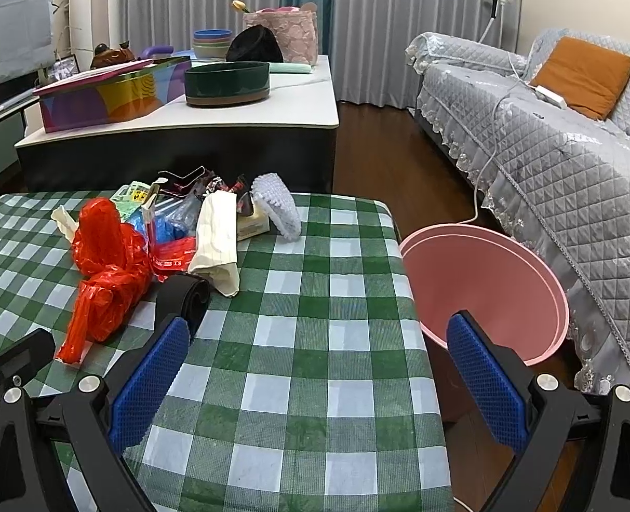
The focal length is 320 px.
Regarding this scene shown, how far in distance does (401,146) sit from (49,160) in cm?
147.9

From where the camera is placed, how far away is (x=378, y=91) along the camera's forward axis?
6.646ft

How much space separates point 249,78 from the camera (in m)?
0.417

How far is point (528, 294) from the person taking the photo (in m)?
0.404

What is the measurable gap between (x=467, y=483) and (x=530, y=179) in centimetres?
70.1

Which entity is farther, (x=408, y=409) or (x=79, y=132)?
(x=79, y=132)

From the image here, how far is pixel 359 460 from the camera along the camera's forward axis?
0.178 m

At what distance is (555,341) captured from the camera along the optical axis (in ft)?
0.935

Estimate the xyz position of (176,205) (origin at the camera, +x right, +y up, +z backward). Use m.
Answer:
(-0.163, 0.057, -0.348)

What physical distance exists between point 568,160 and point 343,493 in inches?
28.59

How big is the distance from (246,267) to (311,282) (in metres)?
0.069

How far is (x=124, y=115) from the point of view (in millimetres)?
390

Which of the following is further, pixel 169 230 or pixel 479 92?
pixel 479 92

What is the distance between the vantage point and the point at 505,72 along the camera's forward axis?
53.81 inches

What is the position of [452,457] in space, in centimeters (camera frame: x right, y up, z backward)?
(23.7, -35.8, -44.1)

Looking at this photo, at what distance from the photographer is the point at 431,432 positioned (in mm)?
190

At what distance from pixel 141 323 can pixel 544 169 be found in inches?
32.69

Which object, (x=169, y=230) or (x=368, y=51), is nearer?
(x=169, y=230)

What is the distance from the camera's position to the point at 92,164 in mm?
401

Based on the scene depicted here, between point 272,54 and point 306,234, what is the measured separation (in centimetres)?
60.3

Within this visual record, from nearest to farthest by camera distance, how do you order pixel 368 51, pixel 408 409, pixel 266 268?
pixel 408 409 < pixel 266 268 < pixel 368 51

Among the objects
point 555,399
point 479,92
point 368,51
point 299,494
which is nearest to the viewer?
point 555,399

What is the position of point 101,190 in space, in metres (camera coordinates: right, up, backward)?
(-0.351, 0.100, -0.429)
